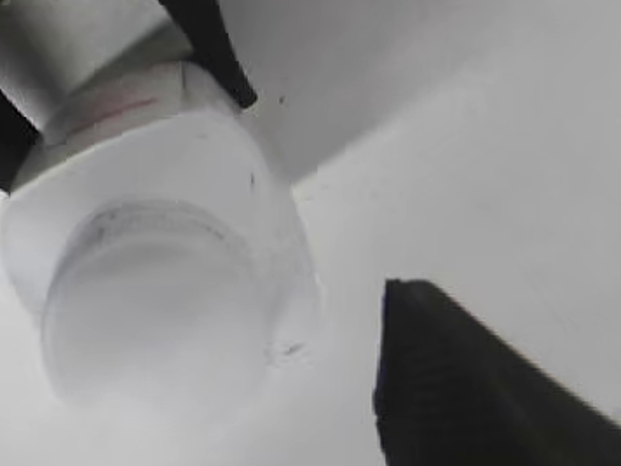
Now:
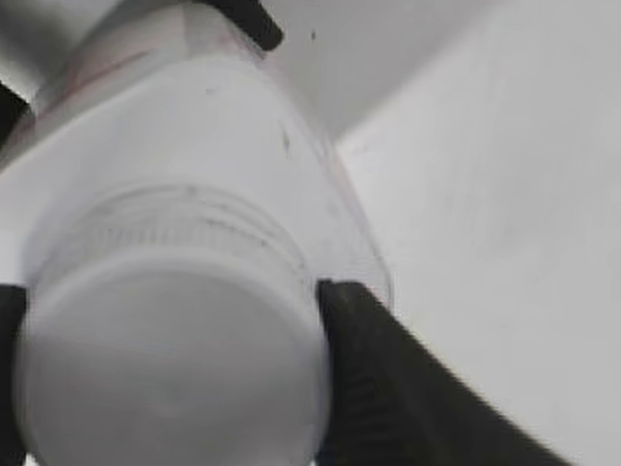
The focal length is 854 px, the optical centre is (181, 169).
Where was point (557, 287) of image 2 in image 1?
hidden
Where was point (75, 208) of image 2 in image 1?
[85, 218]
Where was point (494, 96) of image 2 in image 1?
[427, 166]
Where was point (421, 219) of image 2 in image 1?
[356, 262]
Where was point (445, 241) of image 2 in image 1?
[374, 284]
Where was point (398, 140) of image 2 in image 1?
[344, 193]
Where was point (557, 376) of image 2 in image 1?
hidden
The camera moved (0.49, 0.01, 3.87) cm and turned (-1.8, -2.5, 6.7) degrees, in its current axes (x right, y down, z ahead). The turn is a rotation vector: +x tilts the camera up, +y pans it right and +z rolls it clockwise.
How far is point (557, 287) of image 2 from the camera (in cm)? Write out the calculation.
In image 1: hidden, so can't triangulate
Depth ~ 24.6 cm
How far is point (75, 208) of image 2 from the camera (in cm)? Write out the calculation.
In image 1: (85, 218)
Lens distortion: small
Corrected for the turn = (85, 218) rotated by (1.8, 2.5, -6.7) degrees = (127, 200)
Shift in x = 127 - 75 = 52 px
Pixels from centre = 127 - 181 = -54 px
Depth = (focal length * move right - pixels from centre * move ahead) / shift = (854 * 0.49 - (-54) * 3.87) / 52 = (418.46 - (-208.98)) / 52 = 627.44 / 52 = 12.1 cm
